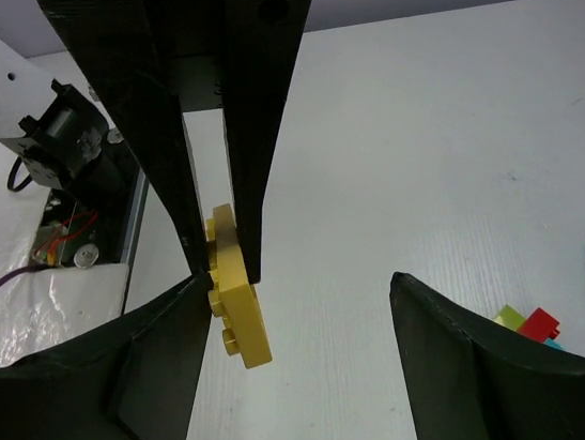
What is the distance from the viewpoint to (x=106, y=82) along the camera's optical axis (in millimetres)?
111

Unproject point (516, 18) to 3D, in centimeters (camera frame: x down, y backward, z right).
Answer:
(-26.5, -54.6, 29.5)

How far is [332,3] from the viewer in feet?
2.041

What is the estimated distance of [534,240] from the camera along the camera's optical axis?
0.395m

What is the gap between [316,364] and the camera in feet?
1.230

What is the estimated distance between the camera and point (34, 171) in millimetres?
418

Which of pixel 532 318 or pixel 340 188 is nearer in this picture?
pixel 532 318

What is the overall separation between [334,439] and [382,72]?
1.399ft

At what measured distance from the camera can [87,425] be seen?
0.218 feet

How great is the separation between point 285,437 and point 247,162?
289mm

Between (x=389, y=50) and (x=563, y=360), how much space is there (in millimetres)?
553

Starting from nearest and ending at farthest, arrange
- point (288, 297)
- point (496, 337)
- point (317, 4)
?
point (496, 337) → point (288, 297) → point (317, 4)

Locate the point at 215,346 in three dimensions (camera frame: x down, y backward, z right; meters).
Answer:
(0.120, -0.399, -0.073)

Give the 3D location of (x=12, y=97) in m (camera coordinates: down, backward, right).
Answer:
(-0.104, -0.359, -0.238)

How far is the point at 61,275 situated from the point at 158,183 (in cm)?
39.8

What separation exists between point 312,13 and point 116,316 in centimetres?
50.3

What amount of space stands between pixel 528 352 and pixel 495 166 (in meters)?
0.413

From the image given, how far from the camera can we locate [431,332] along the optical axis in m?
0.099

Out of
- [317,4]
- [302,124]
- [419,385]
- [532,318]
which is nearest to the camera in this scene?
[419,385]

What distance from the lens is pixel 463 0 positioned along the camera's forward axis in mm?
620

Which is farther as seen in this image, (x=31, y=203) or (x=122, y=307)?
(x=31, y=203)

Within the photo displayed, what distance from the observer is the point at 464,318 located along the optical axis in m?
0.096

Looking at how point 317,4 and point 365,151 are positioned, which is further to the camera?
point 317,4
